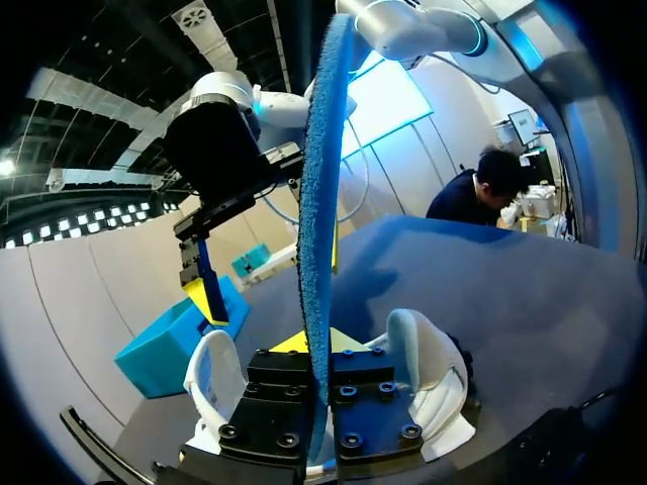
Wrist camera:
Which lies at a shorter distance from the camera: the insole at [321, 182] or pixel [476, 233]?
insole at [321, 182]
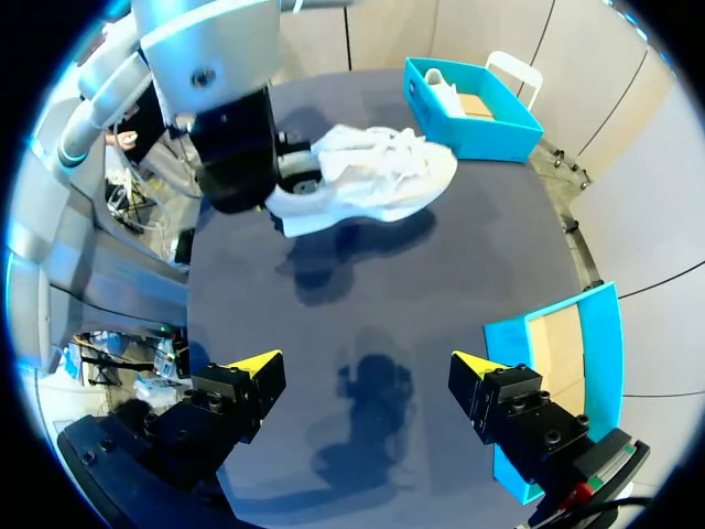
Which lies at a shorter distance from the camera: pixel [379, 86] or the white shoe at [375, 175]?
white shoe at [375, 175]
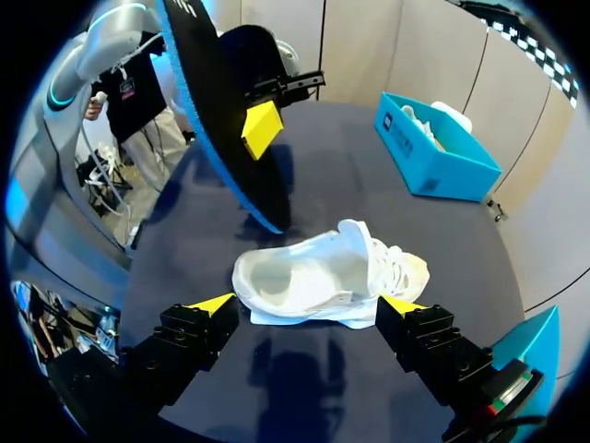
Which lies at a shorter distance from the camera: pixel [415, 150] or pixel [392, 123]?
pixel [415, 150]
